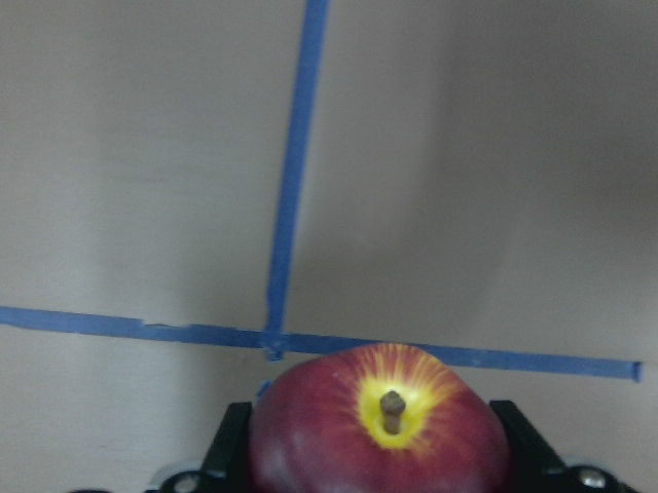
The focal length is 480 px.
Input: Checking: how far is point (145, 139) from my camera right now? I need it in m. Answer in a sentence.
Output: From the lens, point (145, 139) is about 0.213 m away.
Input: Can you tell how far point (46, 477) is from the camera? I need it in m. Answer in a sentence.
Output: By my estimate, point (46, 477) is 0.242 m from the camera.
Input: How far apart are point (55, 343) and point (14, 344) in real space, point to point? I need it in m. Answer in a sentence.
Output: The vector from point (55, 343) to point (14, 344) has a length of 0.019 m.
